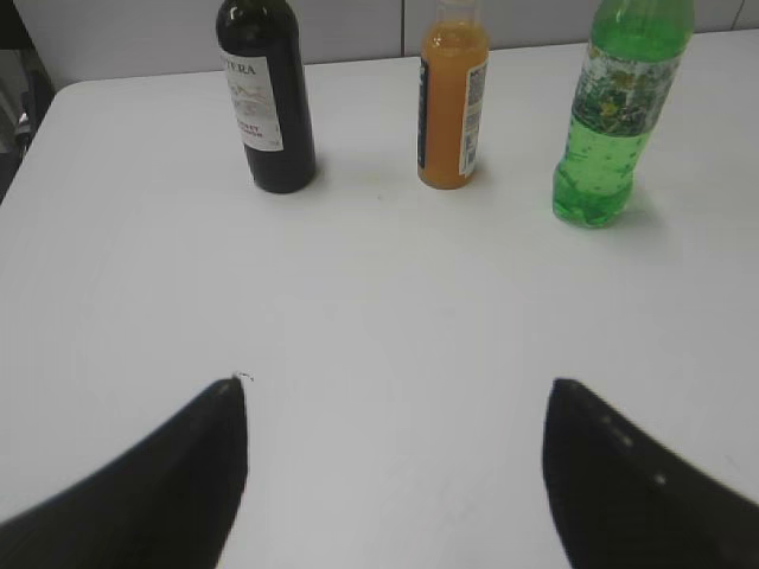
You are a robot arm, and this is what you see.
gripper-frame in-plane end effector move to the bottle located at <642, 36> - 14.7 cm to the right and 7.9 cm up.
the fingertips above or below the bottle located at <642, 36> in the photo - Below.
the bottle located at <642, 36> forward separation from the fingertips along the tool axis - 26.8 cm.
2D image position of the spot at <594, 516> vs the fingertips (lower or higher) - Lower.
